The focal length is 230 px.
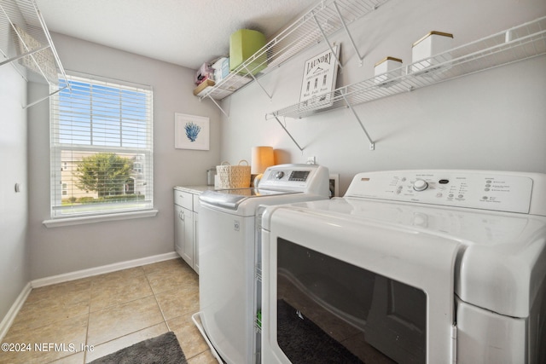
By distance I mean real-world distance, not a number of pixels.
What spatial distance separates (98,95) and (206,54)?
1231mm

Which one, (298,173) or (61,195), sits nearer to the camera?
(298,173)

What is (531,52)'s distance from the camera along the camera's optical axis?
0.89 meters

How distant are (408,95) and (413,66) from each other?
0.25 meters

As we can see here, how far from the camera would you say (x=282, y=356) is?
2.82 ft

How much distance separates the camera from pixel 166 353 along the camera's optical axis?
1.44 metres

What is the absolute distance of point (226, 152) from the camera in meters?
3.14

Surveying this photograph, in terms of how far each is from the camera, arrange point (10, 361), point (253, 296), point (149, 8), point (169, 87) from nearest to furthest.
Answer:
point (253, 296), point (10, 361), point (149, 8), point (169, 87)

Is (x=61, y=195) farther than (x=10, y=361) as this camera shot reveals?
Yes

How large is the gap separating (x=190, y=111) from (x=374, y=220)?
9.65 ft

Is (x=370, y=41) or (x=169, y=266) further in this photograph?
(x=169, y=266)

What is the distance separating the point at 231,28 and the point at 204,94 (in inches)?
38.0

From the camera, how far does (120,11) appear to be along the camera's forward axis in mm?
1943

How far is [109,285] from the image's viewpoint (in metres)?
2.28

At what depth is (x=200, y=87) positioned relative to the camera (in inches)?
109

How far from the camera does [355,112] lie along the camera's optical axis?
4.87 ft

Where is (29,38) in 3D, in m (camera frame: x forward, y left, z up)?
(1.65, 1.72, 1.01)

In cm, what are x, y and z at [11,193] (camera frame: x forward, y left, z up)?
(175, 196, -8)

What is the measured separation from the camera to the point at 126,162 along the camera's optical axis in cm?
269

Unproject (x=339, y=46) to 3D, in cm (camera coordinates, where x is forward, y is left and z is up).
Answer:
(162, -46, 94)

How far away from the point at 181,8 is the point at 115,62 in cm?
120

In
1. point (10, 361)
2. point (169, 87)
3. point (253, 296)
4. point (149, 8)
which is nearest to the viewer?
point (253, 296)

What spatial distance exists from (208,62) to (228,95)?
0.42 meters
